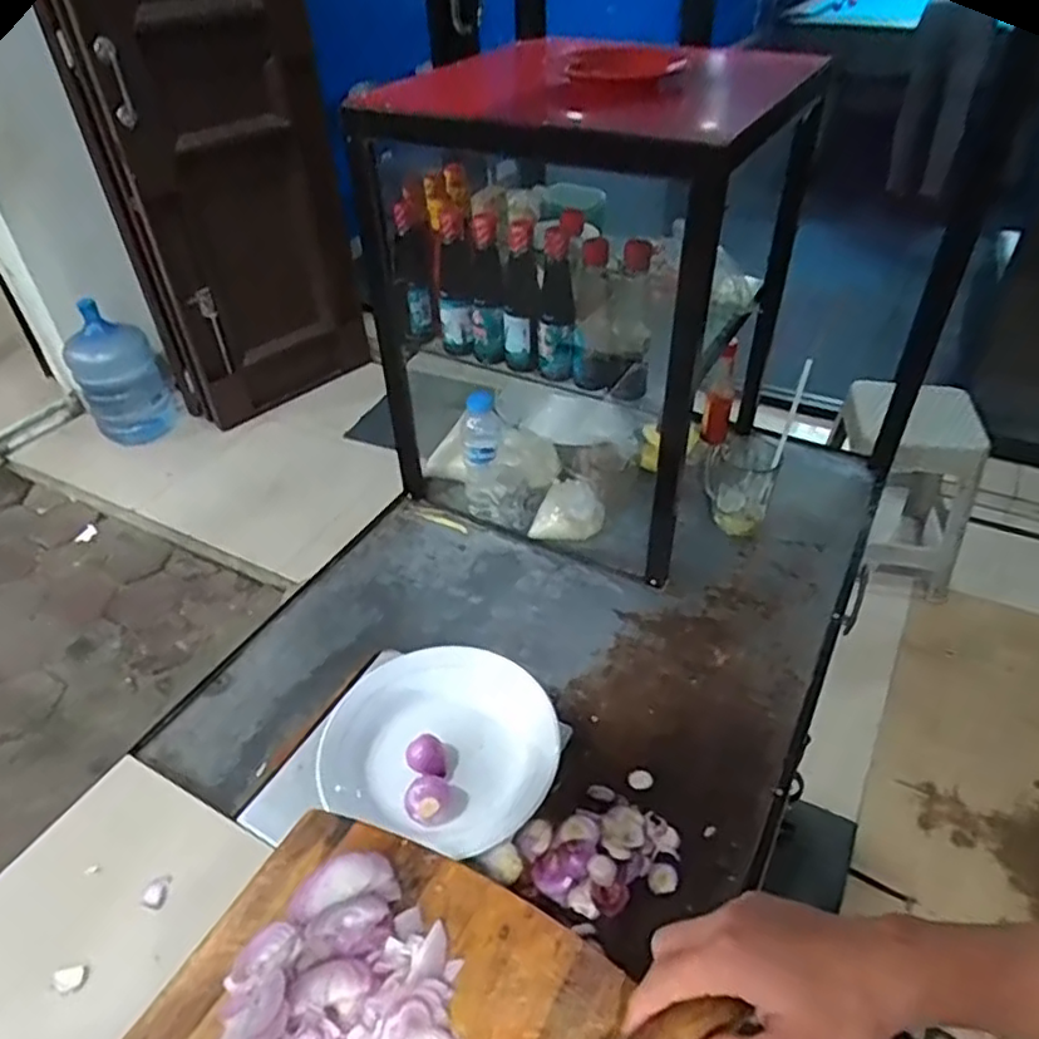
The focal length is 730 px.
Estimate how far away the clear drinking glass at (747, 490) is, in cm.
96.6
